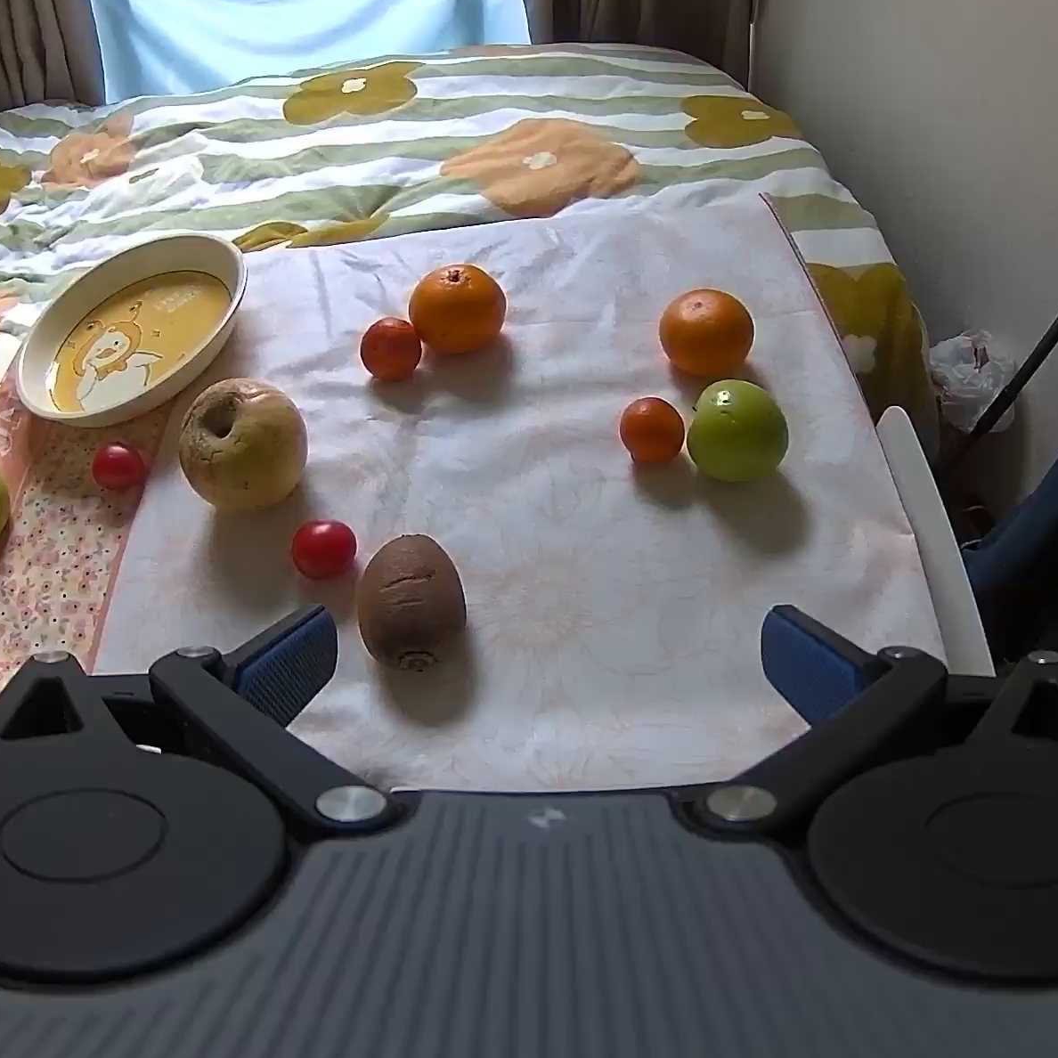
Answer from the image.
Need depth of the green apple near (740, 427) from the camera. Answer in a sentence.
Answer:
Along the camera's viewing axis, the green apple near (740, 427) is 33.2cm out.
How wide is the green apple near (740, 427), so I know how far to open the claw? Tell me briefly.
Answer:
The green apple near (740, 427) has a width of 5.3cm.
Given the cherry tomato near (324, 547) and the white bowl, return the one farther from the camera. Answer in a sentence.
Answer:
Of the cherry tomato near (324, 547) and the white bowl, the one farther from the camera is the white bowl.
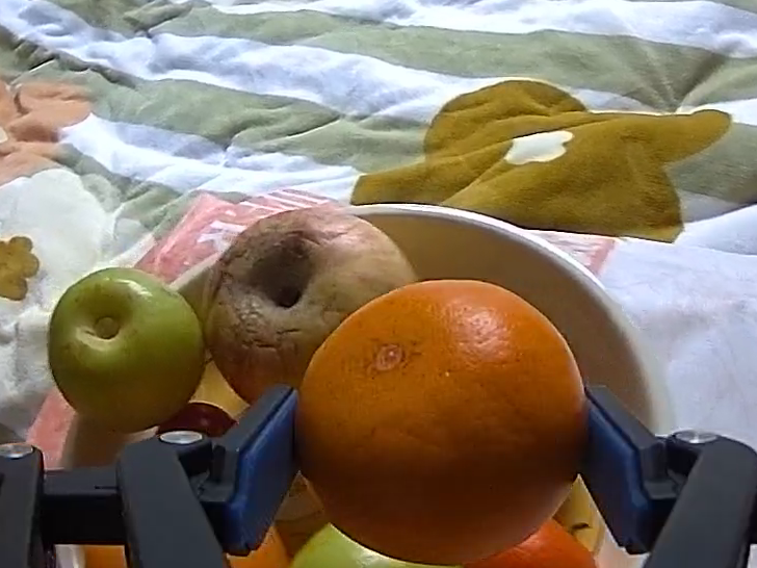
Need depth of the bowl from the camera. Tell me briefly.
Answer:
Along the camera's viewing axis, the bowl is 28.4cm out.
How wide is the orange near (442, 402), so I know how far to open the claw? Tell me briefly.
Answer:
The orange near (442, 402) has a width of 4.8cm.
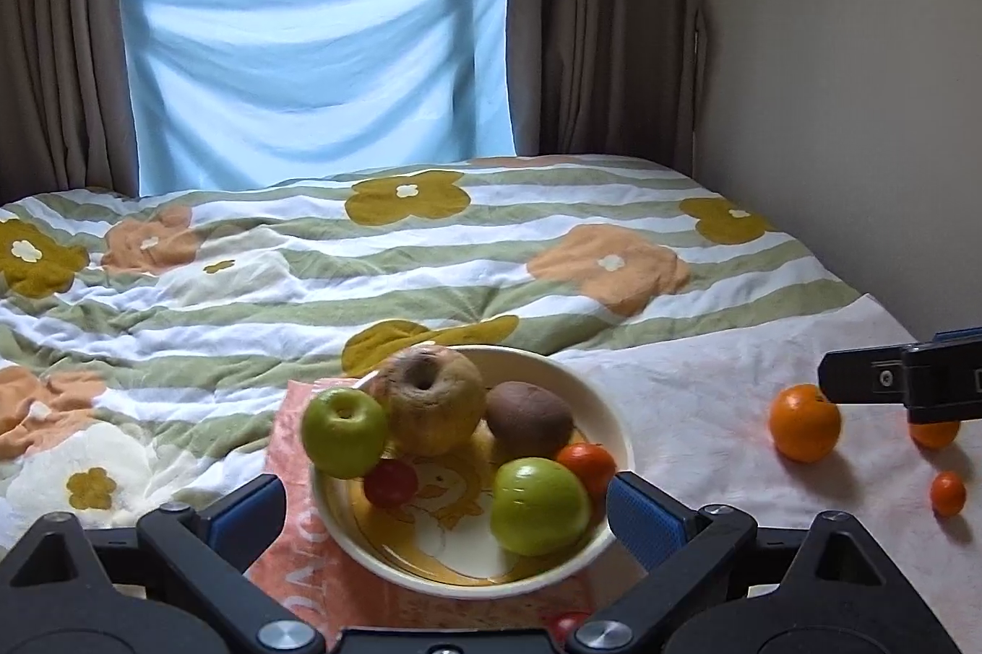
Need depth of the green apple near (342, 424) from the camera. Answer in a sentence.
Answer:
Along the camera's viewing axis, the green apple near (342, 424) is 28.9cm out.
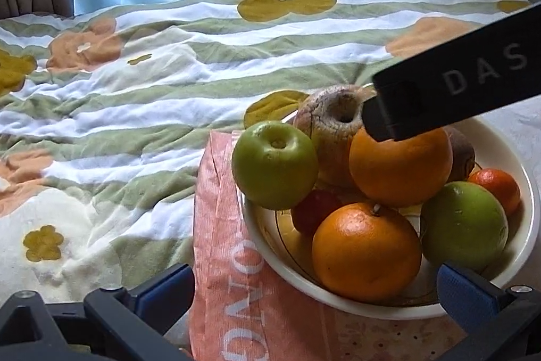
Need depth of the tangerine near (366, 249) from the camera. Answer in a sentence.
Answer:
Along the camera's viewing axis, the tangerine near (366, 249) is 19.6cm out.
